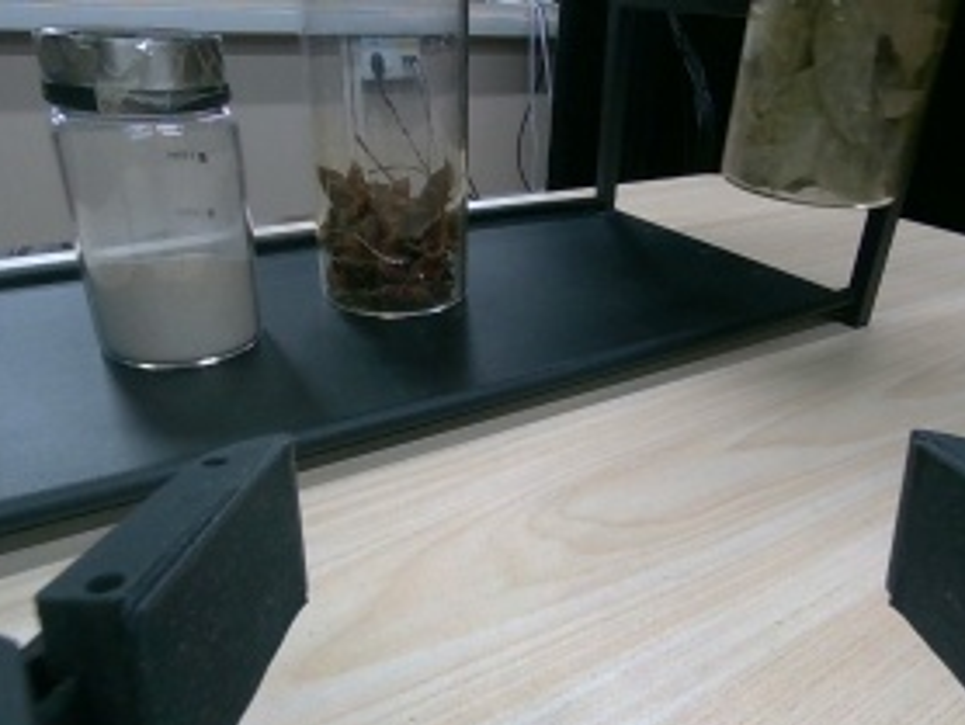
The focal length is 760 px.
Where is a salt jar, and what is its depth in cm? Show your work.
Position in the image: (137, 91)
Edges: (74, 208), (241, 173)
Span in the image = √((241 − 74)² + (208 − 173)²) = 171 px
Real span ≈ 5.3 cm
Distance from the camera = focal length × real span / span in the image = 760 × 5.3 / 171 = 23.6 cm
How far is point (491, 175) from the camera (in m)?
1.807
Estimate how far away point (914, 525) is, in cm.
9.6
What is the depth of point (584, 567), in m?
0.198
